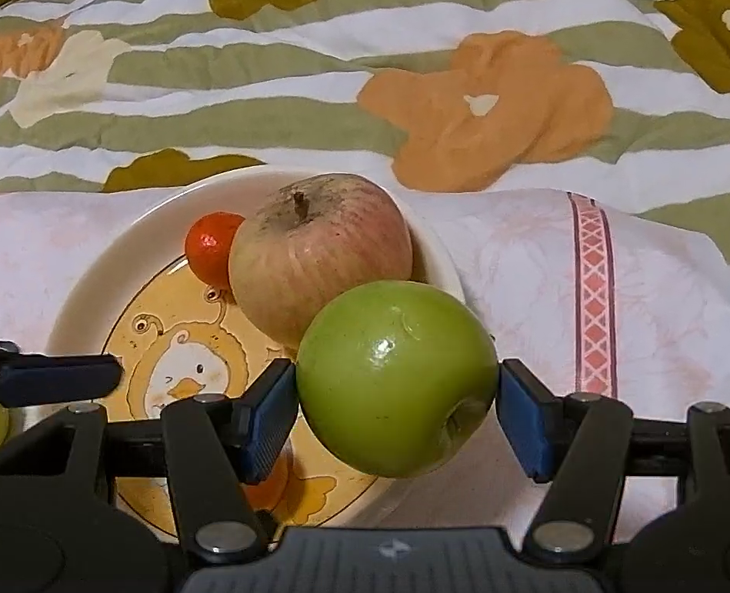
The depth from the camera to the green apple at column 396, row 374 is 5 inches.
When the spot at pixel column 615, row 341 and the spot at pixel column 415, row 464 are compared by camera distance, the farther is the spot at pixel column 615, row 341.
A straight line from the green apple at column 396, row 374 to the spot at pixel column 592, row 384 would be 5 inches long.
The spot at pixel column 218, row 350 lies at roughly 10 inches from the camera.
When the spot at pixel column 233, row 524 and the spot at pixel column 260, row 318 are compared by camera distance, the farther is the spot at pixel column 260, row 318.
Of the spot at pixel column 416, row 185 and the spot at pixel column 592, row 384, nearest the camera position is the spot at pixel column 592, row 384.
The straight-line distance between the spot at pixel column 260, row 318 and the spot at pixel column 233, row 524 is 6 inches.
